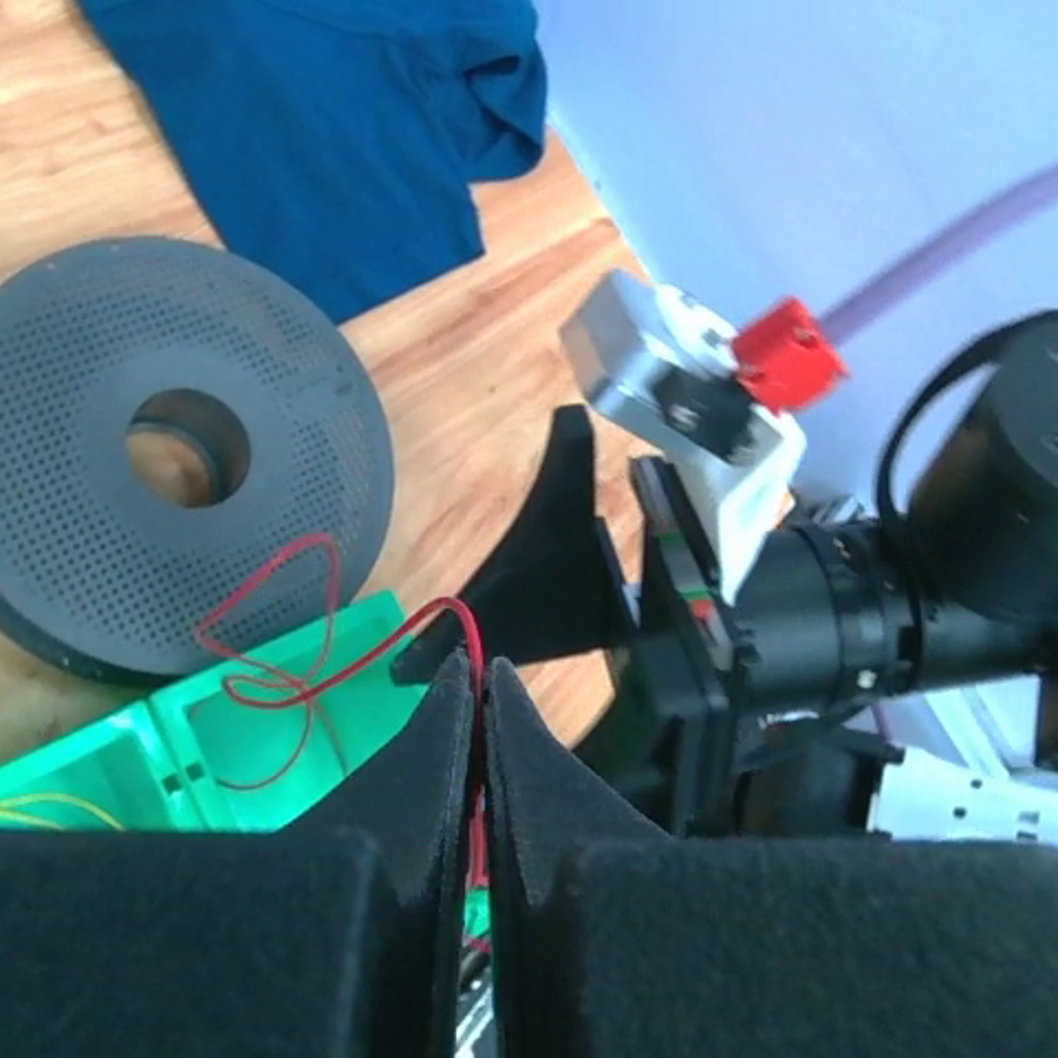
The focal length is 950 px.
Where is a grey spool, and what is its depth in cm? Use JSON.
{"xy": [144, 336], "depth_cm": 41.7}
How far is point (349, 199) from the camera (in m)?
0.560
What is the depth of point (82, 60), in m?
0.499
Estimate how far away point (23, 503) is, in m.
0.376
